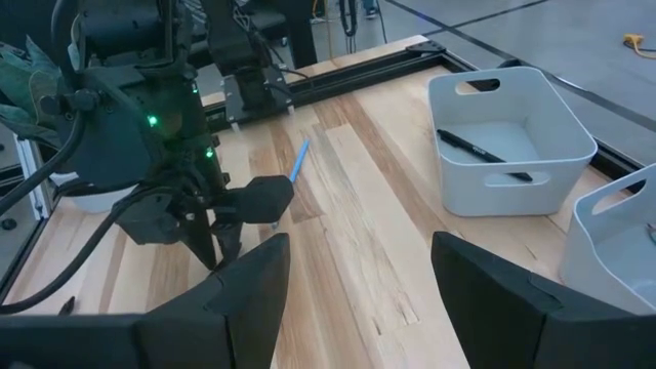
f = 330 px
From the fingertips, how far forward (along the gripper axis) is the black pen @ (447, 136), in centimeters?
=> 35.9 centimeters.
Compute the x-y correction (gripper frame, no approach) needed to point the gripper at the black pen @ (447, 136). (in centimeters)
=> 15.3 centimeters right, 4.2 centimeters down.
